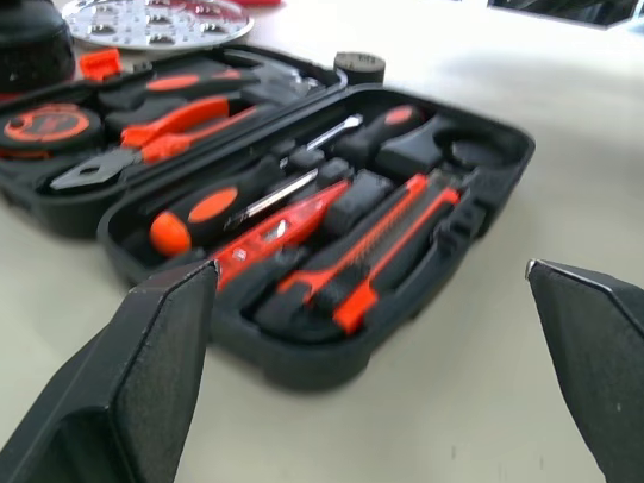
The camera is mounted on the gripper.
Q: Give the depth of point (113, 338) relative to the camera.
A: 6.9 centimeters
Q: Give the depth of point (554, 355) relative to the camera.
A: 9.2 centimeters
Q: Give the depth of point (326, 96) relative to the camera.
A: 34.3 centimeters
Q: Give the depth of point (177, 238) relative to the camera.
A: 22.2 centimeters
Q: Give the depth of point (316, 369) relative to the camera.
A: 17.3 centimeters
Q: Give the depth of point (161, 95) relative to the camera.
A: 33.7 centimeters
